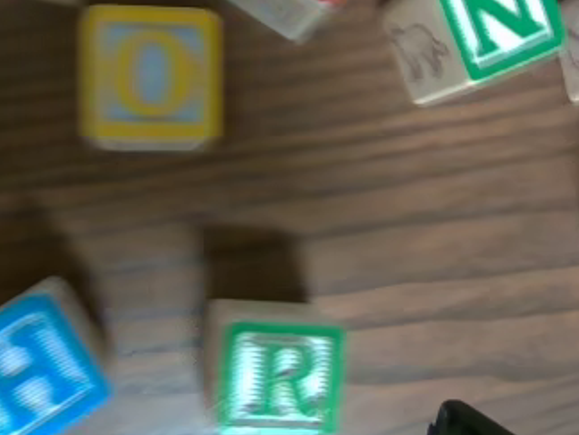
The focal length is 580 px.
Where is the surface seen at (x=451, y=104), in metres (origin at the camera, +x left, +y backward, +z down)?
(-0.047, -0.183, -0.034)

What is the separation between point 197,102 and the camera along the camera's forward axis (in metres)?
0.133

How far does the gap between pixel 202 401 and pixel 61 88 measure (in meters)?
0.097

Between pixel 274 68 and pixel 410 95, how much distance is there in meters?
0.042

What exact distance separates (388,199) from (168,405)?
0.289ft

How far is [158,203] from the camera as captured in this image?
160 millimetres

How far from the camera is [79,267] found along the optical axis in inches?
6.09

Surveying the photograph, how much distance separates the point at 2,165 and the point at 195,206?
54mm

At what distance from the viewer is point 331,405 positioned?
143 mm

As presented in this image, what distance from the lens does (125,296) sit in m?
0.158

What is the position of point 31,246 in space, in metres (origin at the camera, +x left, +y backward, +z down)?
(0.071, -0.151, 0.008)

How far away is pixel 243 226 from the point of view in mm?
167

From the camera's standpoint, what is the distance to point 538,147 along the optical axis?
191 mm

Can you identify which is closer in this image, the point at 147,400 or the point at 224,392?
the point at 224,392

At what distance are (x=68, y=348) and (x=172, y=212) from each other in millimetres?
50

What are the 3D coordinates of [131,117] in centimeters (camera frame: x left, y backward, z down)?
(3.6, -12.9, -2.3)

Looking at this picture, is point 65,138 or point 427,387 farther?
point 427,387

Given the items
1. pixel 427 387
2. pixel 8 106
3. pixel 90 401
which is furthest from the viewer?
pixel 427 387

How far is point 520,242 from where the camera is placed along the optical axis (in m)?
0.190

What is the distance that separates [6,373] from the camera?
0.122 metres

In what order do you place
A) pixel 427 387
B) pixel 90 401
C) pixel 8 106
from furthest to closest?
pixel 427 387 → pixel 8 106 → pixel 90 401

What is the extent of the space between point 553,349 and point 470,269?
3.9 cm
